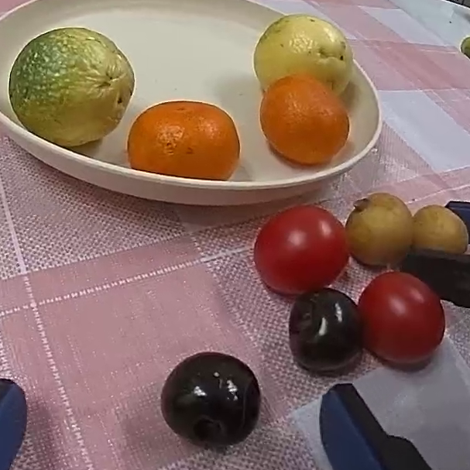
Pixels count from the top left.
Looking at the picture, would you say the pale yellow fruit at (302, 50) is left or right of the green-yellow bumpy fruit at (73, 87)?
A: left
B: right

B

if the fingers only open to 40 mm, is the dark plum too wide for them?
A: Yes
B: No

B

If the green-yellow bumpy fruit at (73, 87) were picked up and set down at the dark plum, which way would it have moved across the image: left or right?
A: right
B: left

A

